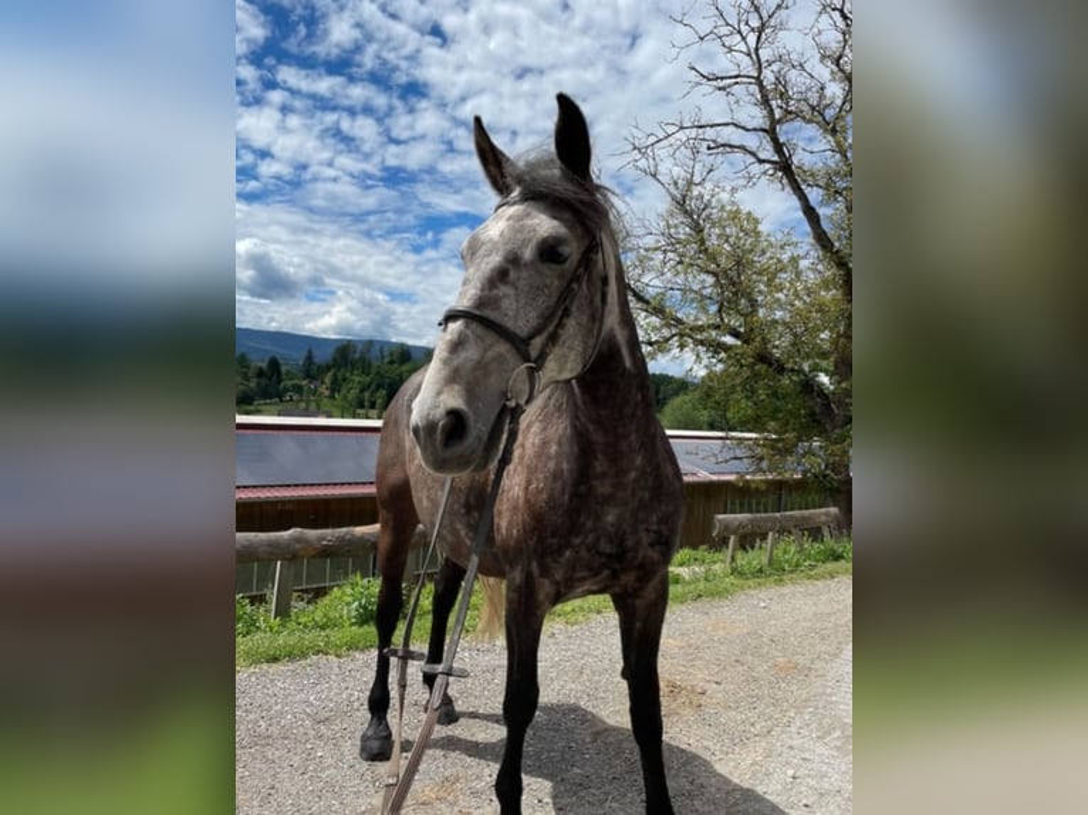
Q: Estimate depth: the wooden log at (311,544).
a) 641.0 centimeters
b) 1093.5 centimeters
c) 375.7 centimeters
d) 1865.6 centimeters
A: c)
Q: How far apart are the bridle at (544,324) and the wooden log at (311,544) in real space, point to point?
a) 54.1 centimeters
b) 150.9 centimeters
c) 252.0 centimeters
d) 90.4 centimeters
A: c)
